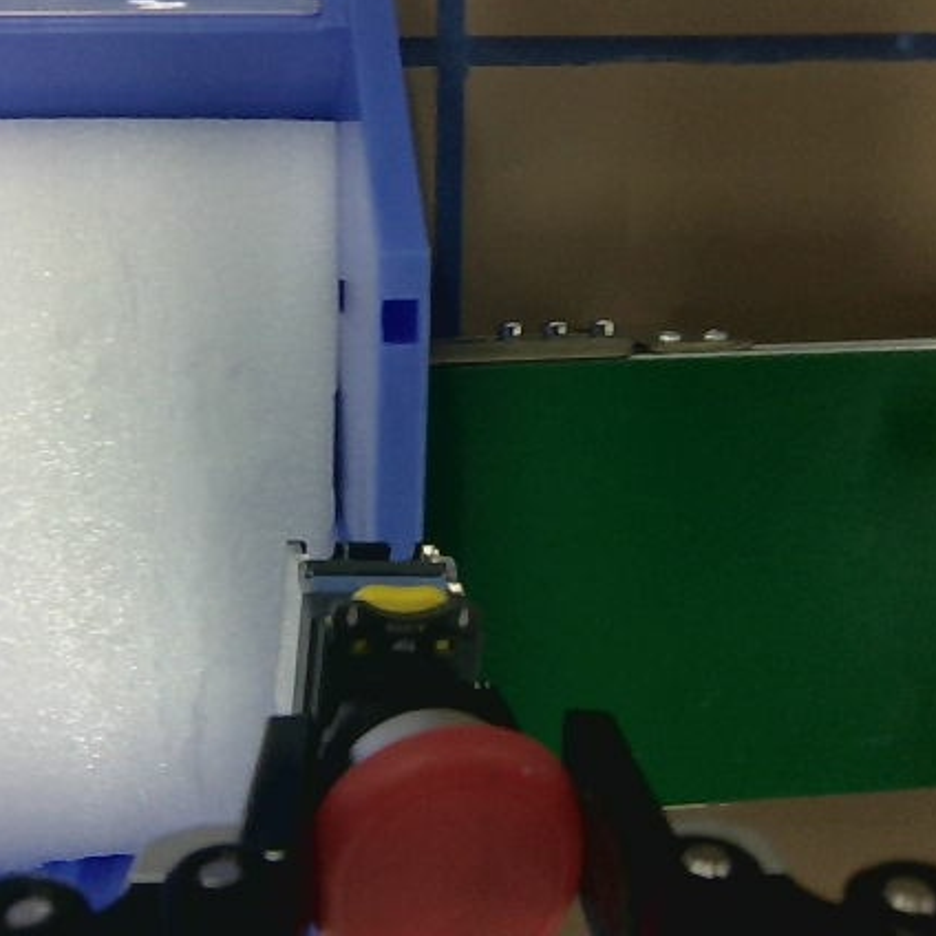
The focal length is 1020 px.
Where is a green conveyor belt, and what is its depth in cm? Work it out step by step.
Location: (747, 564)
Edges: (740, 357), (753, 796)
Size in the image = √((753 - 740)² + (796 - 357)²) = 439 px
Physical size ≈ 14.5 cm
Distance from the camera = focal length × physical size / size in the image = 1020 × 14.5 / 439 = 33.7 cm
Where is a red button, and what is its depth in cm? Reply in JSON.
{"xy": [442, 833], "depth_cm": 12.7}
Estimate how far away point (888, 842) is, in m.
0.429
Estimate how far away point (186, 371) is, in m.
0.337
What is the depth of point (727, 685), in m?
0.329
